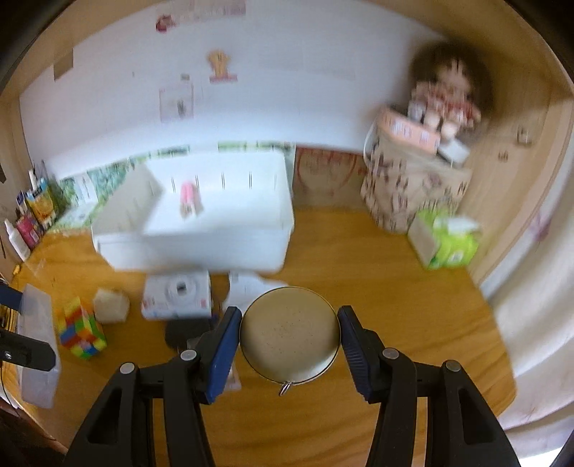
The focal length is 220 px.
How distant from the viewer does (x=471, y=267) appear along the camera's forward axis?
346 mm

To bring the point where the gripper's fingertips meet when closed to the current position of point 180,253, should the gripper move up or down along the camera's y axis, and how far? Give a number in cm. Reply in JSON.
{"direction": "up", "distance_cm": 3.8}

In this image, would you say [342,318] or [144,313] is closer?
[342,318]

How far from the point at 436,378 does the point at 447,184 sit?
0.39m

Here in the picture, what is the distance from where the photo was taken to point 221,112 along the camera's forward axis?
13.26 inches

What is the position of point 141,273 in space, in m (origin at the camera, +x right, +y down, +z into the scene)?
(-0.235, 0.031, 0.292)

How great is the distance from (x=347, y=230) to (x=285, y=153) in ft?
0.64

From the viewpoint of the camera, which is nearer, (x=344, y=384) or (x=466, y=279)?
(x=344, y=384)

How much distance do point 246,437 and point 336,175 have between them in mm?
497

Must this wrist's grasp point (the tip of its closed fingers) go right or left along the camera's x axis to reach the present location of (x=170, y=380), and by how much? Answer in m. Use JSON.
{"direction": "left", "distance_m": 0.042}

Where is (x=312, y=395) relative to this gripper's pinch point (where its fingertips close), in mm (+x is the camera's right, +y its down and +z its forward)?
(23, 120, 81)

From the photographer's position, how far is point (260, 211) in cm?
40.8

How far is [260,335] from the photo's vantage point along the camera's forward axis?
0.341ft

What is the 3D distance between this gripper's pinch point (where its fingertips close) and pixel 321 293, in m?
0.18

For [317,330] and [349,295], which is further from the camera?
[349,295]

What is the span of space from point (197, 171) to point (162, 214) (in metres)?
0.12

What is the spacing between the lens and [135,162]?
1.211ft

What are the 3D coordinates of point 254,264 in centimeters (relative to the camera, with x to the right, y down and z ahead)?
(-4.9, 1.4, 29.7)

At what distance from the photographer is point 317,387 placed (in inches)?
8.51

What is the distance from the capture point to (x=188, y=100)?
306mm

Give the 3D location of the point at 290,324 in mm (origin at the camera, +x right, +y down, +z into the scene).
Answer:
(0, 35, 106)

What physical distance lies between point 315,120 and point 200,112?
22.3 cm

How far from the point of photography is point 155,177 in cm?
40.5

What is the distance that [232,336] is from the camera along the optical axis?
0.317 ft

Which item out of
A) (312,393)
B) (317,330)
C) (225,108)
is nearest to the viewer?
(317,330)

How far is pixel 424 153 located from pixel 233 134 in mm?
355

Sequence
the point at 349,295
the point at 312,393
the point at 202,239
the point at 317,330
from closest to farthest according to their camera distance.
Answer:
the point at 317,330 < the point at 312,393 < the point at 202,239 < the point at 349,295
